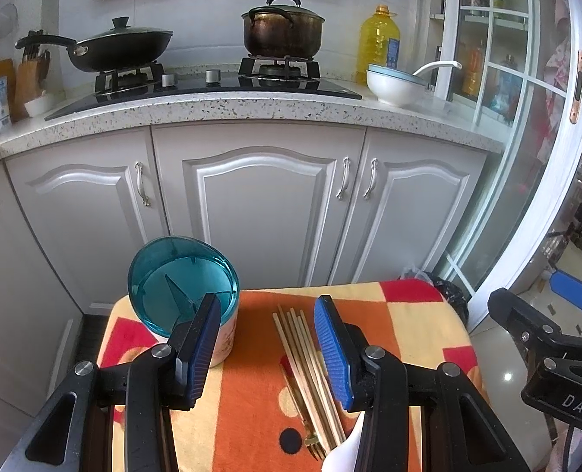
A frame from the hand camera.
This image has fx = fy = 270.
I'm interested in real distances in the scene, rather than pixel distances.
What is the direct line distance between the spot at column 190, row 189 and the spot at column 286, row 27? Tell me briefly. Answer: Estimated: 0.464 m.
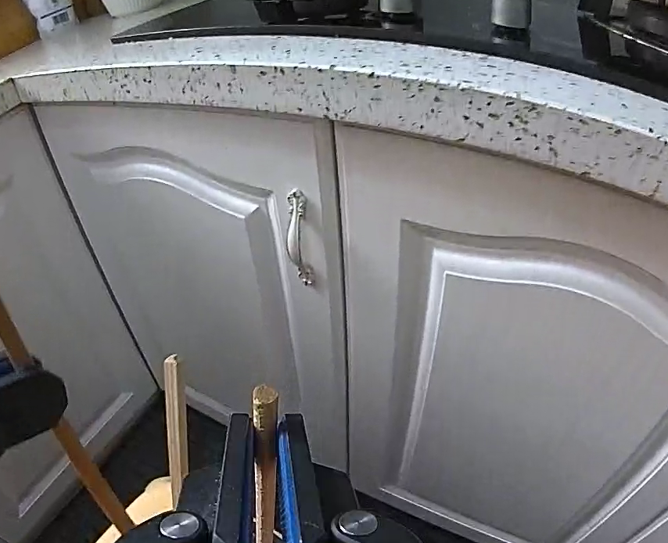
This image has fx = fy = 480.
What is the direct line distance between the spot at column 40, row 472 and the spot at column 8, row 59? Tell me briefly. Answer: Estimated: 0.736 m.
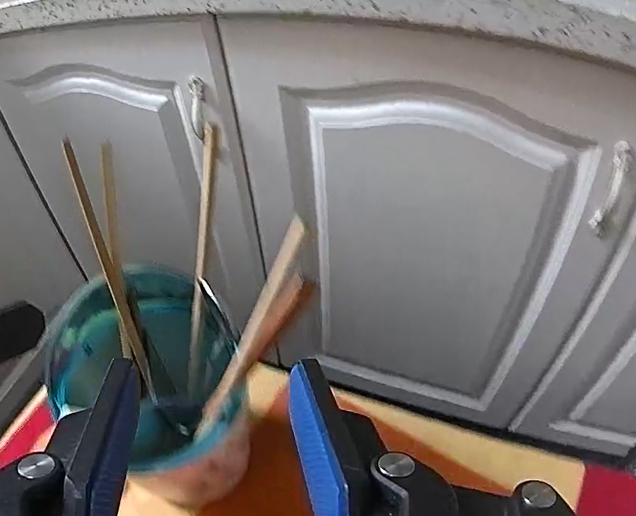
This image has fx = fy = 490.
What is the direct line distance between the spot at column 82, row 94 and the spot at column 135, row 331? Tell me briefly. Answer: Estimated: 0.425 m.
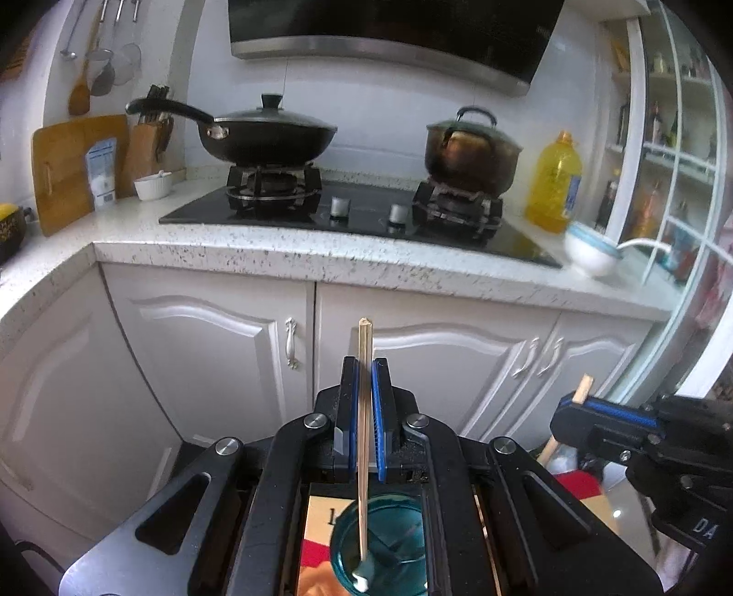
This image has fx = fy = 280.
What is the direct line distance between the spot at column 199, row 361 and the spot at column 475, row 265? Tell me briefly. Answer: Estimated: 0.529 m.
